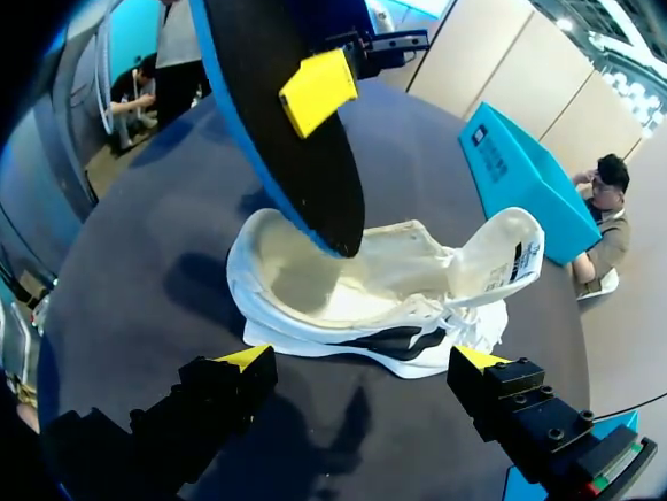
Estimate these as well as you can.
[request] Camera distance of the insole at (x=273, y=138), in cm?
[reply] about 7.0 centimeters
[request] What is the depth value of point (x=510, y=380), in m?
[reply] about 0.054 meters
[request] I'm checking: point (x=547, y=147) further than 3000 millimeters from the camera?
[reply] nope
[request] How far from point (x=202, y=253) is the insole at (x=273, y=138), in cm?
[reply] about 21.0 centimeters
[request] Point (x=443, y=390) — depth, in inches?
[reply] about 8.3 inches
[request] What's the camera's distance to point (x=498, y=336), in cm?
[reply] about 20.8 centimeters
